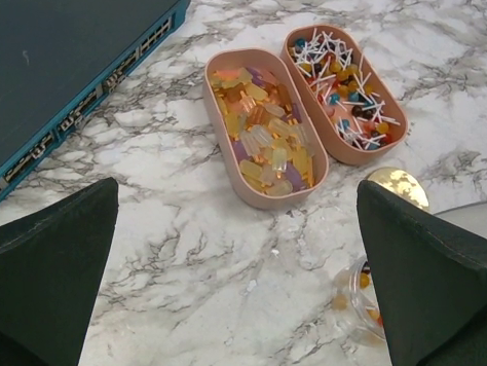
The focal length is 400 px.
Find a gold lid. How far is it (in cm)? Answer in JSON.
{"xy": [397, 180], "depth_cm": 48.1}
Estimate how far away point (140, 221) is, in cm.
40.0
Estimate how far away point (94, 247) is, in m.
0.126
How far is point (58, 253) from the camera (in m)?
0.103
